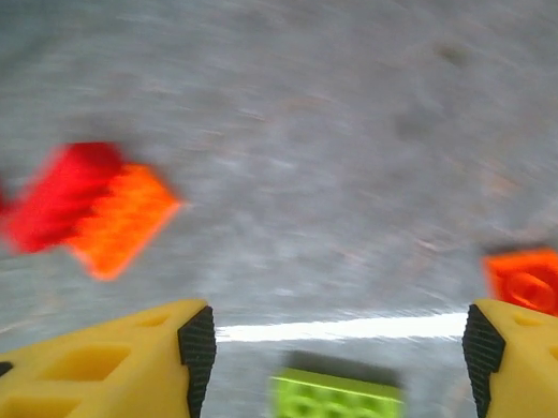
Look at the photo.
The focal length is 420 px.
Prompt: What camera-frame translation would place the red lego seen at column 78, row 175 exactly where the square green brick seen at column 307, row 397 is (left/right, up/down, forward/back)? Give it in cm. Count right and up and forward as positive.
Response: 11, -11, 1

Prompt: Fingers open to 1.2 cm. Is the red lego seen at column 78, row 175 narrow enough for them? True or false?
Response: False.

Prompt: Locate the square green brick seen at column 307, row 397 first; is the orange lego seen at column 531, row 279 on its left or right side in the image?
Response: right

